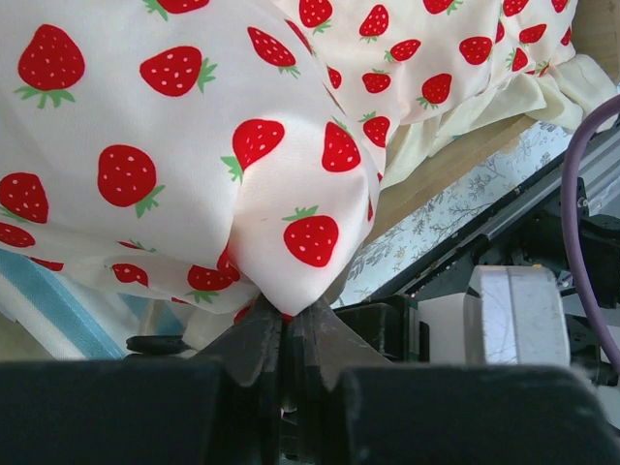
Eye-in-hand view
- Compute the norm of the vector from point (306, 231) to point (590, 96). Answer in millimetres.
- 325 millimetres.
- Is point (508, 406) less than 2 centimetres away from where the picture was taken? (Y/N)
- N.
